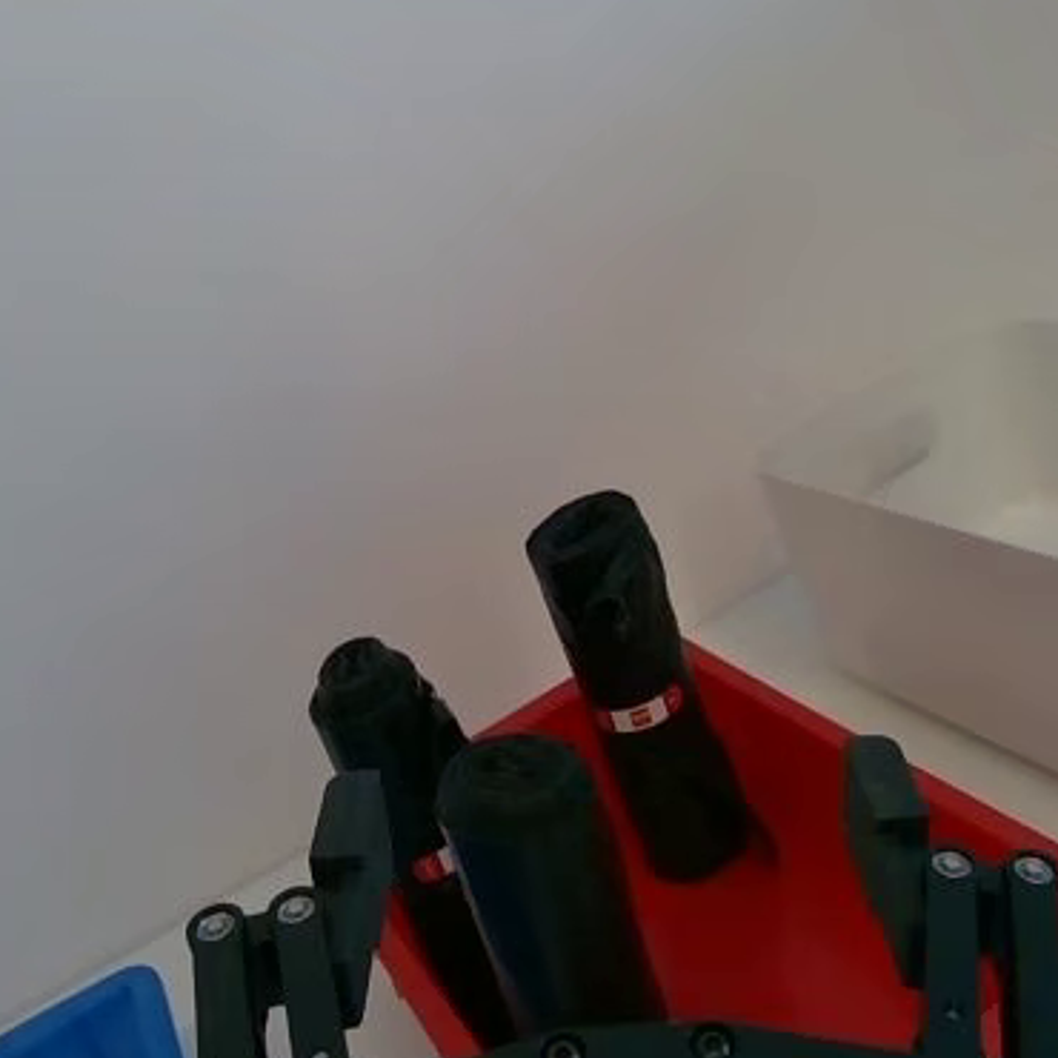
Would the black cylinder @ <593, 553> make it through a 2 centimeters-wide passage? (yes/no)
no
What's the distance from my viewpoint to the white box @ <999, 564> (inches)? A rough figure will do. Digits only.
16
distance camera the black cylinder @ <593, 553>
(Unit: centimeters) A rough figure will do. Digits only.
39
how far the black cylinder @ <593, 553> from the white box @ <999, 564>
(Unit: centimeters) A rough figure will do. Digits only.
15
